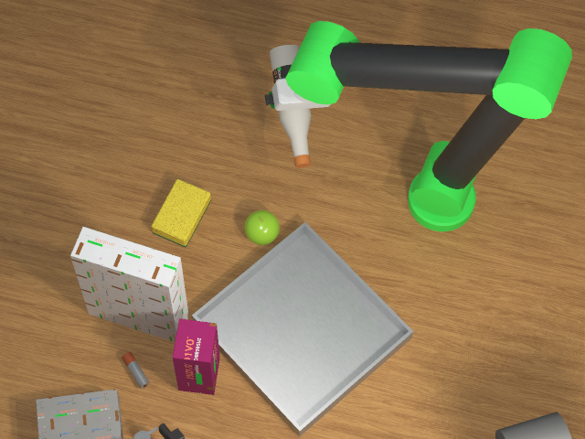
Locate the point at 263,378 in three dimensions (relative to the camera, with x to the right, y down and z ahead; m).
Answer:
(-0.054, 0.296, 2.812)

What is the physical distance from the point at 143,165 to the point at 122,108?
0.14 metres

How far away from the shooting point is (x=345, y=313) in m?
2.87

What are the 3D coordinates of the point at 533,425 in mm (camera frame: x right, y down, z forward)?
(356, 304, 2227)

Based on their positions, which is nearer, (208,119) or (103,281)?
(103,281)

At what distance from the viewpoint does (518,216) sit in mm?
2957

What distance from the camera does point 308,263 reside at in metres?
2.91

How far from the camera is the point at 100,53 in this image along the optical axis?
3.10 meters

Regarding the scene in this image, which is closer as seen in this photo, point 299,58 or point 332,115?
point 299,58

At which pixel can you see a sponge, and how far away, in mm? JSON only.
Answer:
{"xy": [181, 213], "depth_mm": 2913}

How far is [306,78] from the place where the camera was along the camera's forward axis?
2.59m

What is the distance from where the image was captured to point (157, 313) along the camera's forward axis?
272.2 cm

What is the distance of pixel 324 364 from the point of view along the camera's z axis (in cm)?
282.4

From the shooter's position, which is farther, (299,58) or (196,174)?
(196,174)

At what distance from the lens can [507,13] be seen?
314.7 cm

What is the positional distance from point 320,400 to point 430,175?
46.7cm

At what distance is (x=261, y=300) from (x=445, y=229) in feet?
1.26

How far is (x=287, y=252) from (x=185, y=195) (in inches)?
8.99
